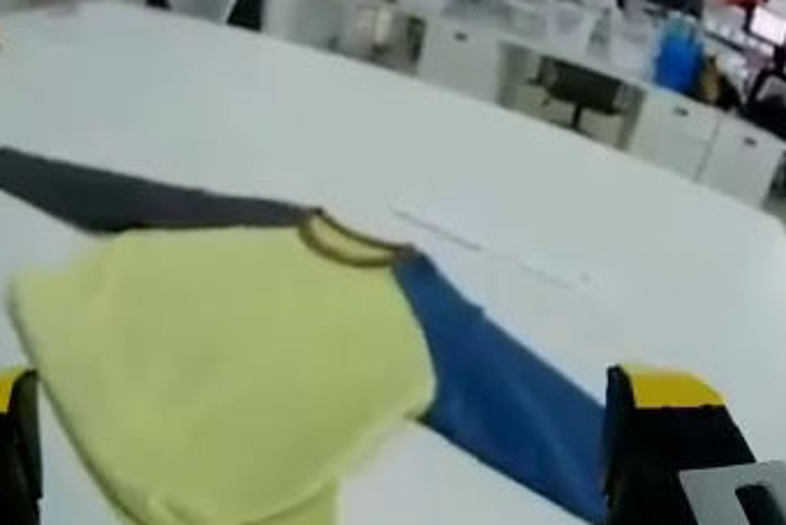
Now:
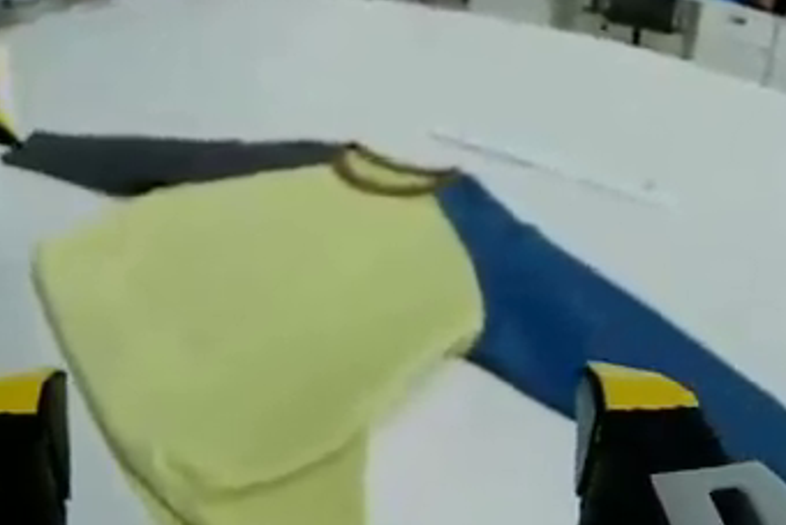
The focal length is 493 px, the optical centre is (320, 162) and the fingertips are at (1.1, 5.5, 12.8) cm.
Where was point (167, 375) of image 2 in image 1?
[152, 421]
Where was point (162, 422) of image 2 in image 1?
[150, 464]
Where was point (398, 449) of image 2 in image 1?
[365, 500]
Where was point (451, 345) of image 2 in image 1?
[408, 410]
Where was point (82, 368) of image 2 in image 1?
[64, 406]
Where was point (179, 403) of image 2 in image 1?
[165, 448]
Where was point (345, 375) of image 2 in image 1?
[314, 432]
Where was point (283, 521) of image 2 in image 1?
out of view
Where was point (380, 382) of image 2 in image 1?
[346, 440]
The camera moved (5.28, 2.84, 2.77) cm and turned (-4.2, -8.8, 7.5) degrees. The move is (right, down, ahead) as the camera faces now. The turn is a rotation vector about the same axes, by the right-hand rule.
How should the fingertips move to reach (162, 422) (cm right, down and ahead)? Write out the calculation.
Match in image 1: (150, 464)
Lens distortion: significant, but it mostly cancels in the depth
Corrected for the turn = (150, 464) rotated by (4.2, 8.8, -7.5) degrees = (271, 421)
Parallax in x = 271 − 162 = 109 px
Pixels from centre = 271 − 320 = -49 px
Depth = (focal length × move right − pixels from centre × move ahead) ÷ parallax = (493 × 5.28 − (-49) × 2.77) ÷ 109 = (2603.04 − (-135.73)) ÷ 109 = 2738.77 ÷ 109 = 25.1 cm
Right of the camera ≈ -9.3 cm
Down from the camera ≈ 15.3 cm
Offset = (right, down, depth) − fingertips = (-9.3, 15.3, 25.1) − (1.1, 5.5, 12.8) = (-10.4, 9.8, 12.3) cm
Is that point where the fingertips would close? no
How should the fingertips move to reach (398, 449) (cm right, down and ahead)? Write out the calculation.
Match in image 1: (365, 500)
Lens distortion: too large to triangulate
Estimated depth ≈ 24.5 cm
Right of the camera ≈ 4.5 cm
Down from the camera ≈ 16.4 cm
Offset = (right, down, depth) − fingertips = (4.5, 16.4, 24.5) − (1.1, 5.5, 12.8) = (3.4, 10.9, 11.7) cm
Is that point where the fingertips would close? no
